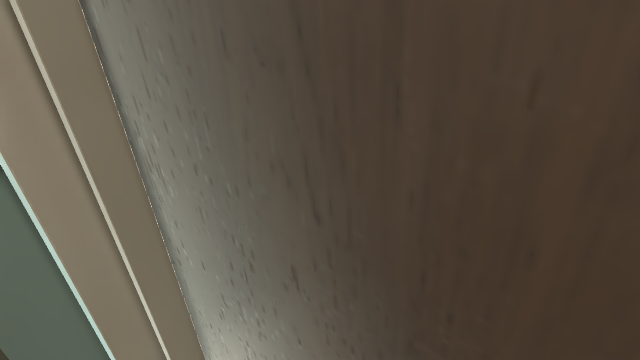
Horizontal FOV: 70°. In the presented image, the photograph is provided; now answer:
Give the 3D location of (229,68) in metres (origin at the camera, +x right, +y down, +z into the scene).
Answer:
(-0.034, -0.041, 0.169)

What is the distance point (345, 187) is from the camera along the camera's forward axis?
0.505ft

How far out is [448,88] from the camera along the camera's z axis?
0.108 m

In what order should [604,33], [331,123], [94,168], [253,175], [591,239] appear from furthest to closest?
[94,168] > [253,175] > [331,123] > [591,239] > [604,33]

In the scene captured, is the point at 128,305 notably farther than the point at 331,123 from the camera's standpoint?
Yes

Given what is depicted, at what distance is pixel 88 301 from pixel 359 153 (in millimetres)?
263

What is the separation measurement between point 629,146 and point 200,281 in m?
0.287

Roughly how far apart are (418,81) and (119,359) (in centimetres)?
34.6

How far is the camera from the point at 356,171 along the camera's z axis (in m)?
0.146

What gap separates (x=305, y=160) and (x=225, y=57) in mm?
48

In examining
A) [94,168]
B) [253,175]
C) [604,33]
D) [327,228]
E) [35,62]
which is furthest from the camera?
[94,168]

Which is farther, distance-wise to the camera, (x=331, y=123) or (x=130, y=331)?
(x=130, y=331)

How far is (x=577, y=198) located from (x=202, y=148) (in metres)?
0.164

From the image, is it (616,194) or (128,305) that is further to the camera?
(128,305)

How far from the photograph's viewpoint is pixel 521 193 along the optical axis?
0.353ft

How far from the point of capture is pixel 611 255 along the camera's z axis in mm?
99

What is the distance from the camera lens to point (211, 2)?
158 mm

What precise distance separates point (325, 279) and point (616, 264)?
11.6 cm

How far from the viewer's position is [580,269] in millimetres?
106

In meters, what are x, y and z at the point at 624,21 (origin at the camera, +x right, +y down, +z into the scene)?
(0.052, -0.027, 0.078)

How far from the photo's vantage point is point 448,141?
11.5cm

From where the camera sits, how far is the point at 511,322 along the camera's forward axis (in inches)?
5.10

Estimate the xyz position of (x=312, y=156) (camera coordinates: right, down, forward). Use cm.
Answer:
(-0.3, -0.8, 15.9)
